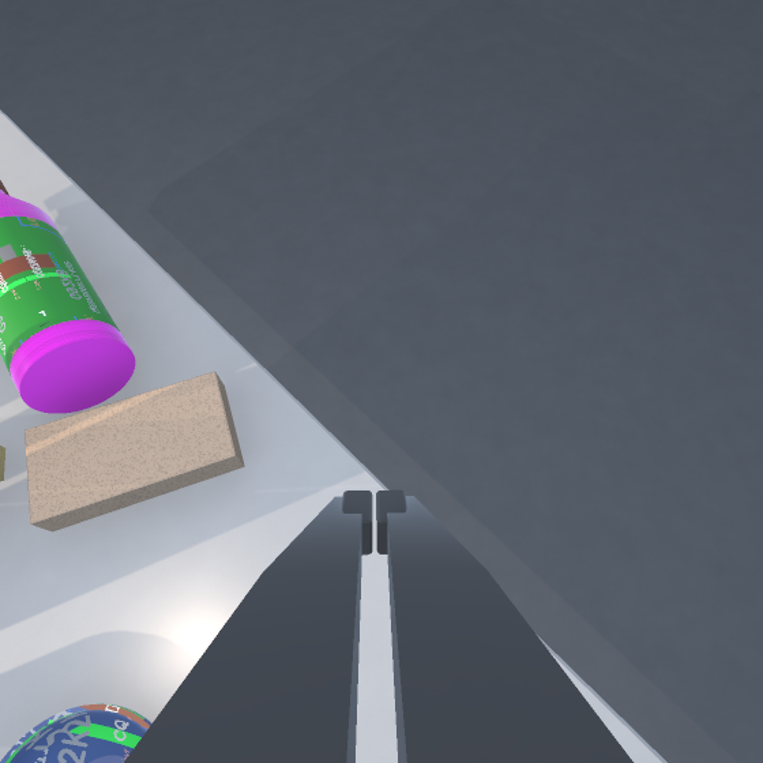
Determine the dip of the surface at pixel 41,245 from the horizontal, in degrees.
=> approximately 43°
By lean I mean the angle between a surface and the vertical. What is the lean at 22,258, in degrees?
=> approximately 72°
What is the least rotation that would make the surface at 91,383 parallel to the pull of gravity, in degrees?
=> approximately 0°
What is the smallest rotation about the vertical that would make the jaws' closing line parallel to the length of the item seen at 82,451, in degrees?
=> approximately 19°
